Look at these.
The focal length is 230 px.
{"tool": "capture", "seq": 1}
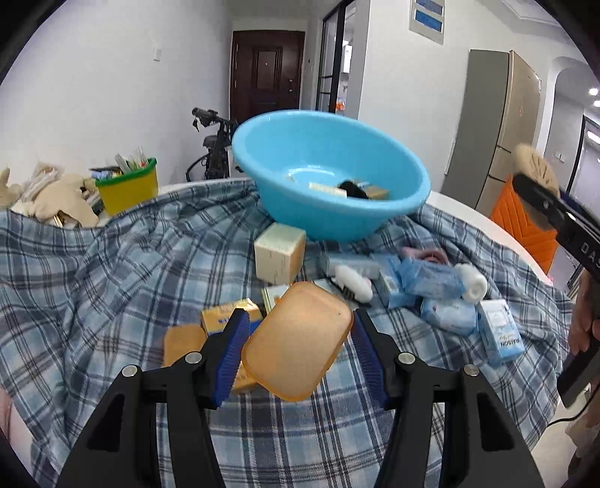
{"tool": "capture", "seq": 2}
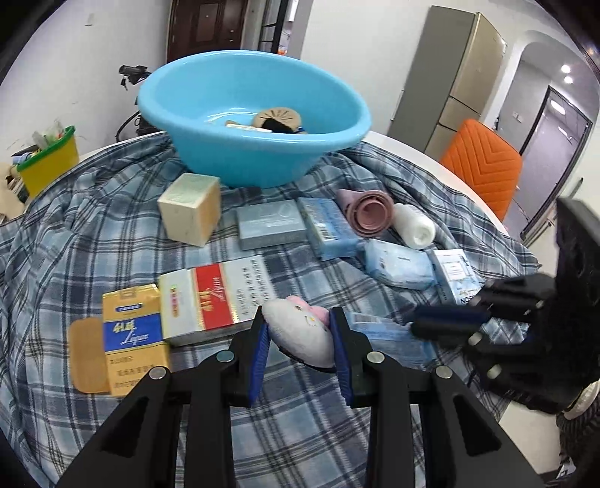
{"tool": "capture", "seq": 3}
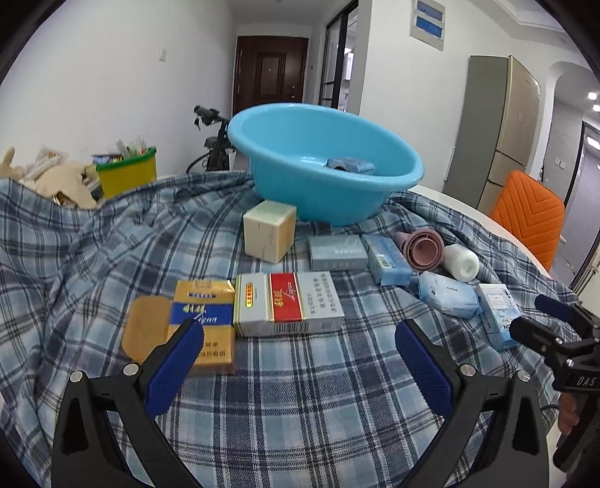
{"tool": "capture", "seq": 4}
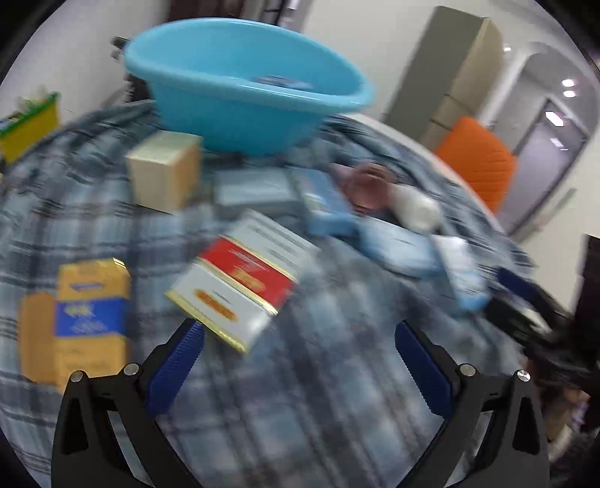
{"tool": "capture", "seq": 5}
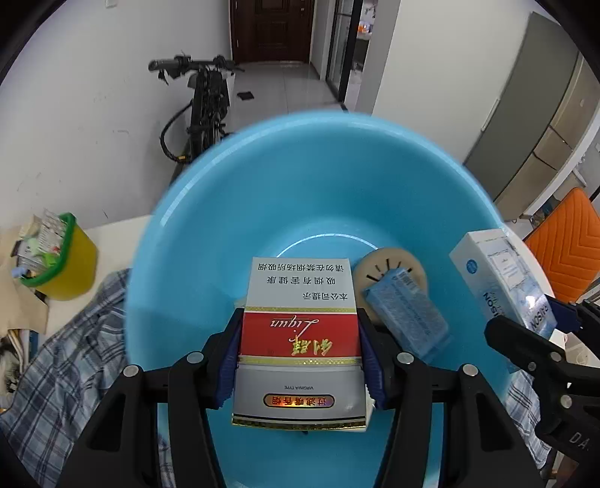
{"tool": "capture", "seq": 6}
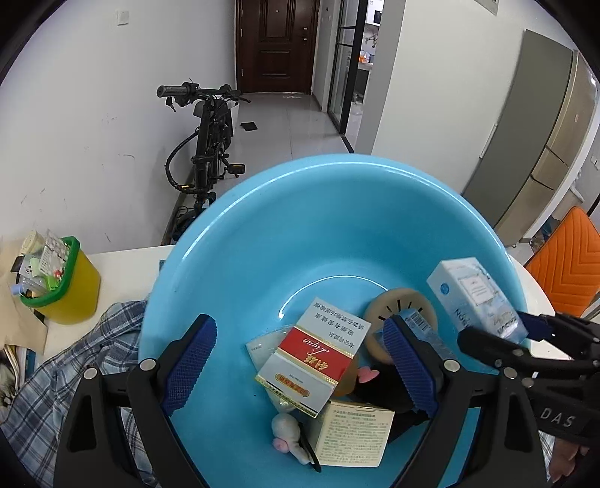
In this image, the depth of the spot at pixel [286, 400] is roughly 5.7 inches.
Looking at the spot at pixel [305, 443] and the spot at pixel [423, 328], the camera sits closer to the spot at pixel [305, 443].
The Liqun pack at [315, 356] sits 6.5 inches from the camera.
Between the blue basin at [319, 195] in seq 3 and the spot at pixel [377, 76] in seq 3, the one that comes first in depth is the blue basin at [319, 195] in seq 3.
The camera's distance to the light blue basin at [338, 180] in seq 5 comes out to 7.9 inches.
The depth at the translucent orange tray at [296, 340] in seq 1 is 4.2 inches.
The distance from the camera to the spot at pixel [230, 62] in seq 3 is 97.2 inches.
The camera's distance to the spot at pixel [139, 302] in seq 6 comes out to 8.8 inches.
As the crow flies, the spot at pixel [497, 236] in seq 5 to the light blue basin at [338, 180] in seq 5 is 5.6 inches.
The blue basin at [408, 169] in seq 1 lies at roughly 13.7 inches from the camera.
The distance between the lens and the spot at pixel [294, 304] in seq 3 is 7.4 inches.
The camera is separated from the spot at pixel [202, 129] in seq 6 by 27.4 inches.
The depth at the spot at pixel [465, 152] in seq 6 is 50.1 inches.
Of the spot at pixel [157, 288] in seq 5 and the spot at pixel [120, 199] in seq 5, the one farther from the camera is the spot at pixel [120, 199] in seq 5.
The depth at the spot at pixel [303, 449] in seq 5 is 5.5 inches.
